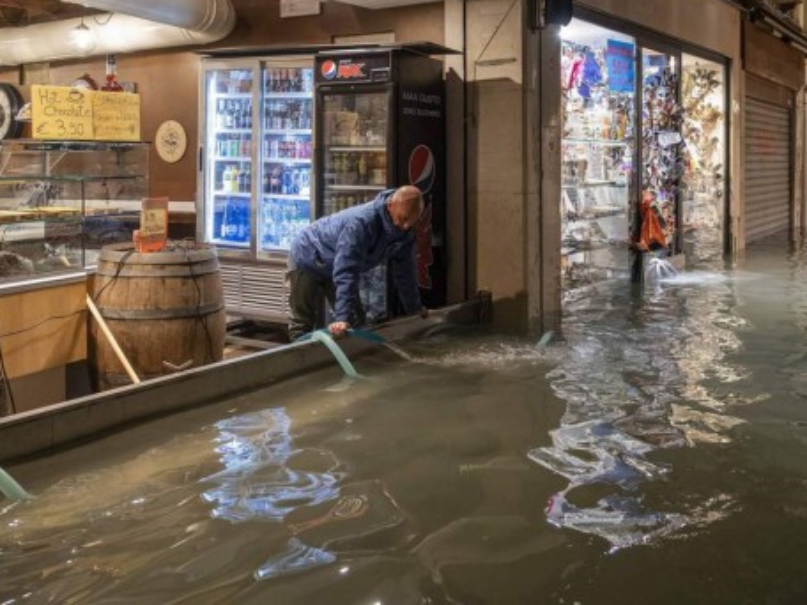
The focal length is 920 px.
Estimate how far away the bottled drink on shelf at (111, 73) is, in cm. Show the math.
Edges: (113, 54), (112, 91)
Actual size ≈ 37.9 cm
Size in the image = √((113 − 112)² + (91 − 54)²) = 37 px
Distance from the camera = focal length × actual size ÷ size in the image = 920 × 37.9 ÷ 37 = 942.4 cm
